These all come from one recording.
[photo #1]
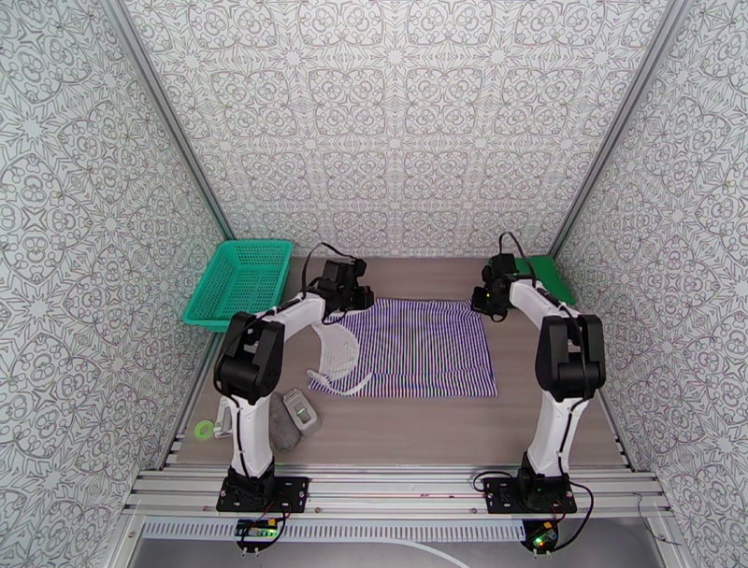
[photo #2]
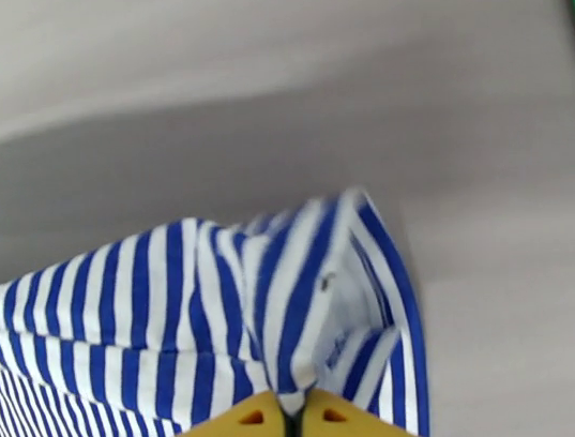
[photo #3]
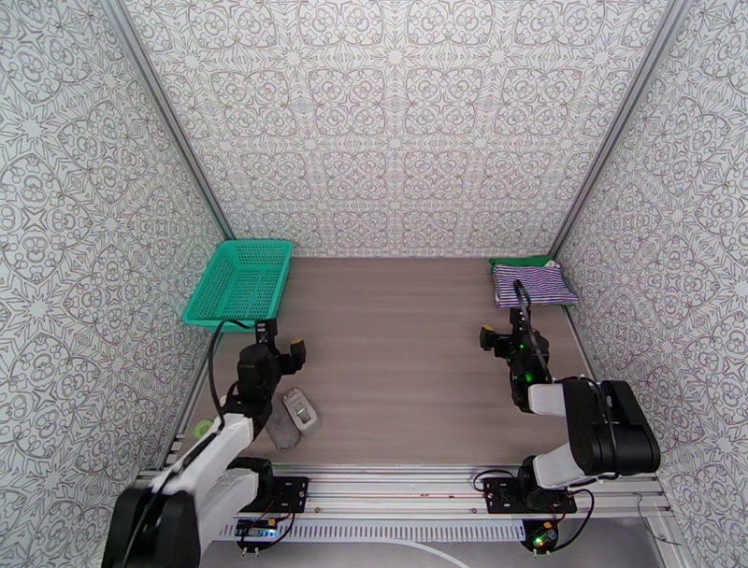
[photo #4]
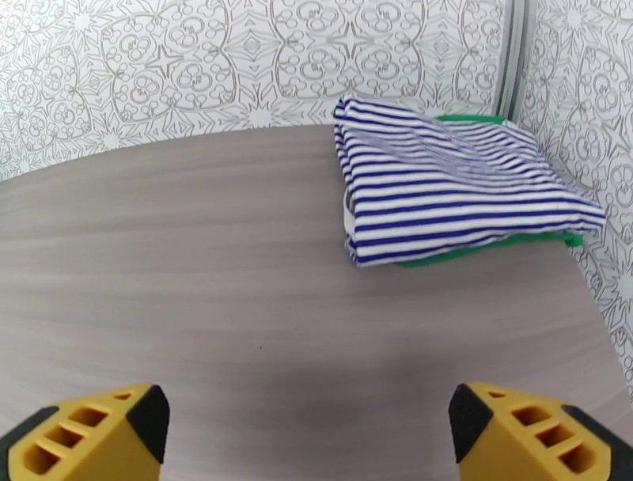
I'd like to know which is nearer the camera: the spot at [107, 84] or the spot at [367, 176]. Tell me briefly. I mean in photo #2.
Pretty sure it's the spot at [367, 176].

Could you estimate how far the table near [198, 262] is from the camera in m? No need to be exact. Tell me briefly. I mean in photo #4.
I'd estimate 0.25 m.

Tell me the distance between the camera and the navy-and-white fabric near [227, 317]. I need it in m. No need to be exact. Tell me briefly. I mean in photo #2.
0.16 m.

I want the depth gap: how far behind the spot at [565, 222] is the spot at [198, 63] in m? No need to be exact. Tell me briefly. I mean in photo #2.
My estimate is 0.03 m.

